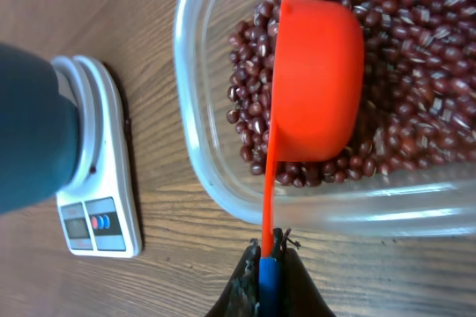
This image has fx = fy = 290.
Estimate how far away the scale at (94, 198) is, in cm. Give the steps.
Actual size ≈ 21.1 cm
Opposite edges: (75, 56), (104, 256)
Size in pixels = √((104 − 75)² + (256 − 56)²) = 202 px
Depth = focal length × actual size ÷ size in pixels = 290 × 21.1 ÷ 202 = 30.3 cm
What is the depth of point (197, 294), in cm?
23.9
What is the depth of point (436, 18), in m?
0.112
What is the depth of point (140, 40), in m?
0.278
